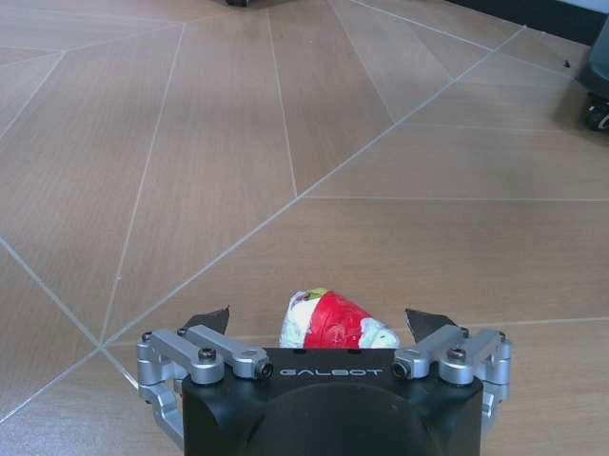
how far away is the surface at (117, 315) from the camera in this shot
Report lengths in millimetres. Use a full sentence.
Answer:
Relative to the camera, the surface at (117, 315) sits at a depth of 249 millimetres.
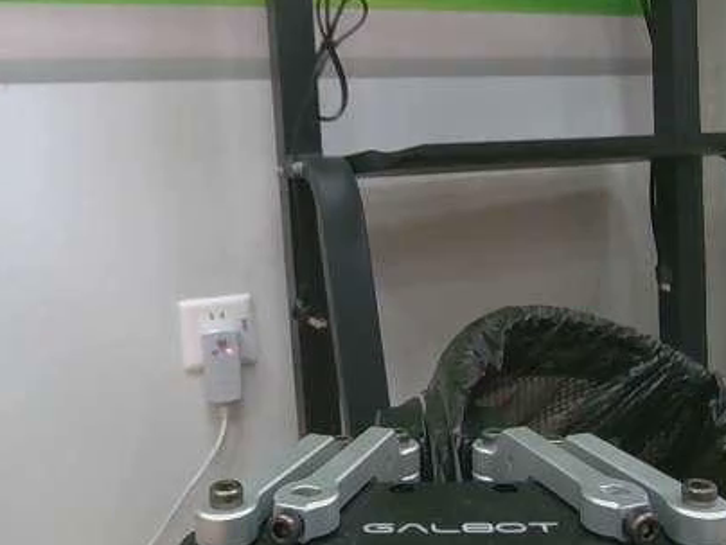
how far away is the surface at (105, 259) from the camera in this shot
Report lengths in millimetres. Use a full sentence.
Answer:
Relative to the camera, the surface at (105, 259) sits at a depth of 823 millimetres.
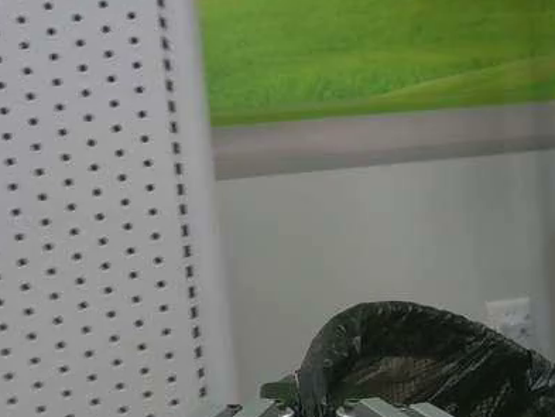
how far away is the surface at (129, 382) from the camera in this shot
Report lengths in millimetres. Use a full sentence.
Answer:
Relative to the camera, the surface at (129, 382) sits at a depth of 361 millimetres.
